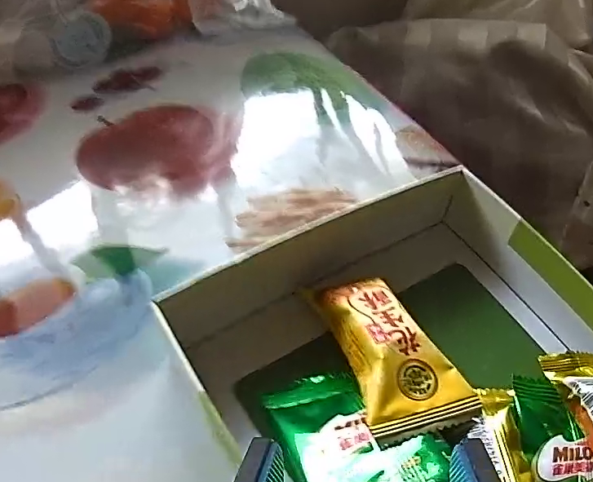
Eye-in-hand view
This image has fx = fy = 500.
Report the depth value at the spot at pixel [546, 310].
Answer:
198 millimeters
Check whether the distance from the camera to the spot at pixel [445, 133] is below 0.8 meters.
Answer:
Yes
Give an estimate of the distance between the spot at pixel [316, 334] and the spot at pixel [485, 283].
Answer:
82 millimeters
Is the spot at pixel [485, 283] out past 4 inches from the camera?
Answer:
Yes
